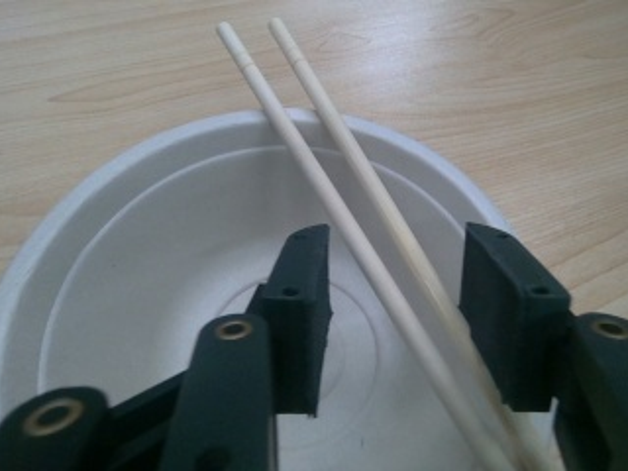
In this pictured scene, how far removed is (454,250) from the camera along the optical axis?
4.62 inches

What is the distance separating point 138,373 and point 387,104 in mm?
161

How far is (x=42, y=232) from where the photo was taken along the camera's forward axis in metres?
0.116

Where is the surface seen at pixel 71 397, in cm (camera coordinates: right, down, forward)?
(-3.3, 2.2, 6.2)

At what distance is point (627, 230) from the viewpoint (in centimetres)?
17.6

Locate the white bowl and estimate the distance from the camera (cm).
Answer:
(122, 295), 13.8 cm

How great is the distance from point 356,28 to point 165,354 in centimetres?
19.9

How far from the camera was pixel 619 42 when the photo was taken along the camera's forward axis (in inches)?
9.73

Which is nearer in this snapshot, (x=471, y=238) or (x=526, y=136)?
(x=471, y=238)

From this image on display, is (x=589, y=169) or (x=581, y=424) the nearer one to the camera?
(x=581, y=424)

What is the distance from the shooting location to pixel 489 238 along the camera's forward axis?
9.1 centimetres

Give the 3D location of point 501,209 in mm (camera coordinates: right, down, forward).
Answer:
(83, -12, 181)

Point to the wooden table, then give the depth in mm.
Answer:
(544,89), 222 mm

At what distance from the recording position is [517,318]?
7.2 cm

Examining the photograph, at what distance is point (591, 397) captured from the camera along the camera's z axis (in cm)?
5.8

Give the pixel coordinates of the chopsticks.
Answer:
(358, 240)

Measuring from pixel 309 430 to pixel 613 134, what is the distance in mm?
207

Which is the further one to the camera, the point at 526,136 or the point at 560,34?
the point at 560,34

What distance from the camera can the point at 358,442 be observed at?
13.4 centimetres

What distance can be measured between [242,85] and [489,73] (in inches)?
5.26
